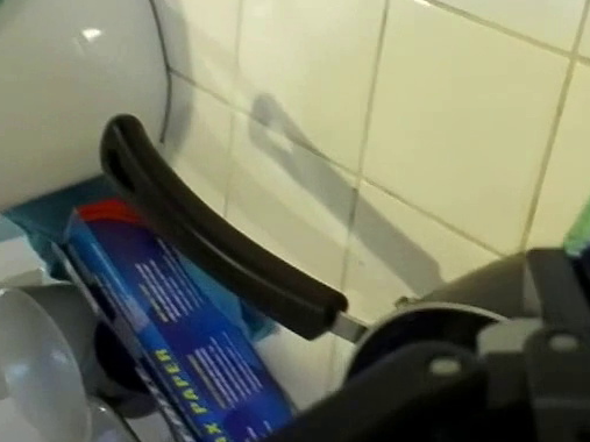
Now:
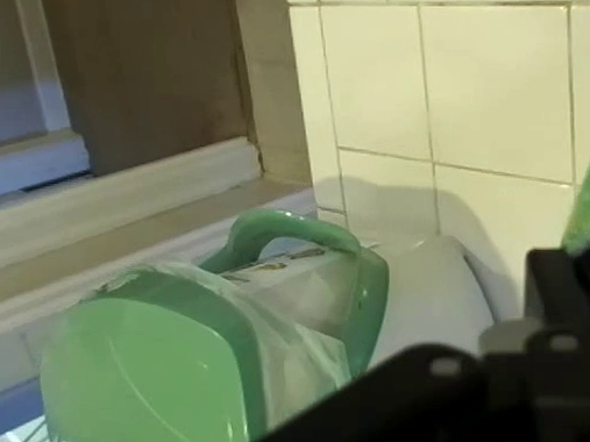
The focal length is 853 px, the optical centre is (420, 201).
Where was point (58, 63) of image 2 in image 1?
out of view
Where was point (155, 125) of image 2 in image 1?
out of view
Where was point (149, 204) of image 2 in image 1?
out of view
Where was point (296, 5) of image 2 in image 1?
out of view
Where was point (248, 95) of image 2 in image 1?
out of view
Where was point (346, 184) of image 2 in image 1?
out of view
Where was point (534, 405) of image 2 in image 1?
on the gripper
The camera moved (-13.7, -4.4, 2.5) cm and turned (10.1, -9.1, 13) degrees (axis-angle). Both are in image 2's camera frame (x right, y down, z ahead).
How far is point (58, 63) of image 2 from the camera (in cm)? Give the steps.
Match in image 1: out of view, so can't triangulate
Depth ~ 309.5 cm
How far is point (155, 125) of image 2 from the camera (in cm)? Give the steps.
Match in image 1: out of view, so can't triangulate
Depth ~ 275.0 cm
